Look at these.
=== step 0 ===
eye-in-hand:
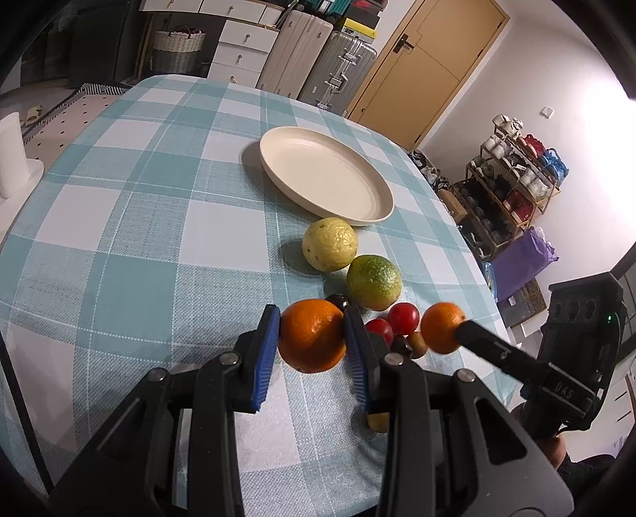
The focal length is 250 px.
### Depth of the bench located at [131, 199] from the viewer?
about 22.1 cm

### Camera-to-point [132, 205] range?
about 21.8 cm

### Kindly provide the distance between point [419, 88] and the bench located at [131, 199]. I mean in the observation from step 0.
about 329.9 cm

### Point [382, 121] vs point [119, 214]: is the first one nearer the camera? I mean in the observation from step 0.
no

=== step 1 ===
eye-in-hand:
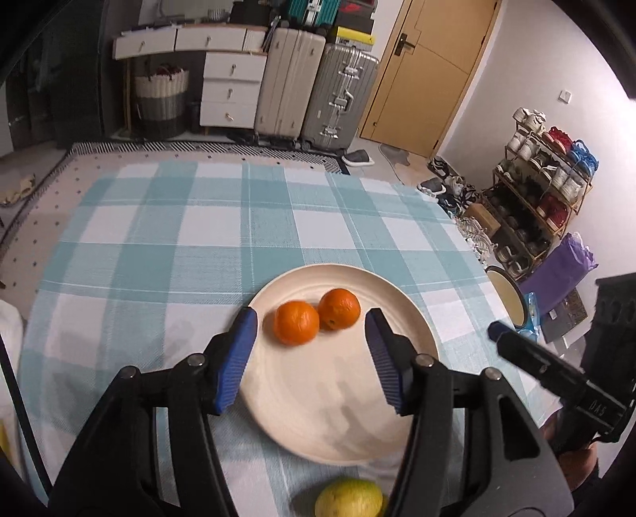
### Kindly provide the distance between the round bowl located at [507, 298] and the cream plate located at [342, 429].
about 102.2 cm

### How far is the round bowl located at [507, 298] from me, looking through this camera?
about 80.5 cm

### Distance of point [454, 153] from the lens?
about 255.1 cm

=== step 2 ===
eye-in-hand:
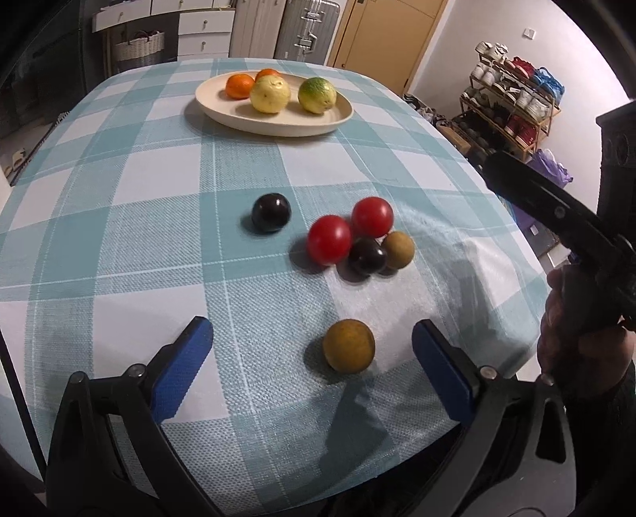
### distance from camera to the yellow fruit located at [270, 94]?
about 27.7 cm

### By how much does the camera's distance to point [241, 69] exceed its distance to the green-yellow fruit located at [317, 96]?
about 14.3 cm

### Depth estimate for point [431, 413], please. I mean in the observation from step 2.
about 14.4 cm

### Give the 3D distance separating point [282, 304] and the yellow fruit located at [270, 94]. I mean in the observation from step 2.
about 27.0 cm

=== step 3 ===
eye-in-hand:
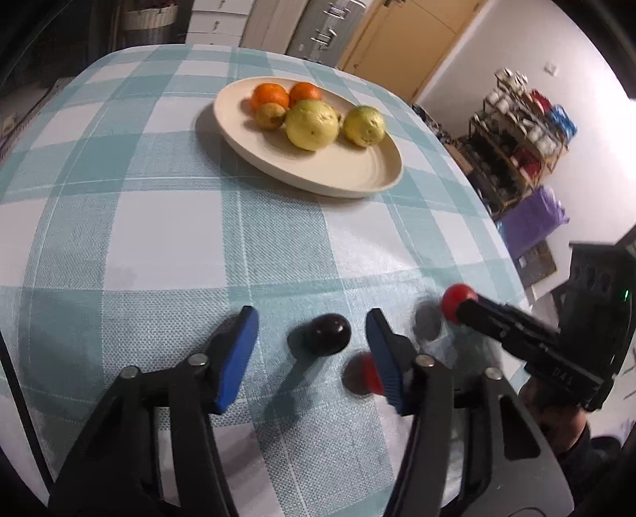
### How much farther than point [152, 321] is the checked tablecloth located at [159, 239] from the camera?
about 2.9 cm

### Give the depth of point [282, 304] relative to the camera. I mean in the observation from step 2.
about 17.2 cm

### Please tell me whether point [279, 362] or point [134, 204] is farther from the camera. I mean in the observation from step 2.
point [134, 204]

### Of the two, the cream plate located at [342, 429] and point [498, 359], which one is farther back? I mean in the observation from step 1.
point [498, 359]

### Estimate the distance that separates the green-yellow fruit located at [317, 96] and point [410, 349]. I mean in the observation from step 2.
about 34.8 cm

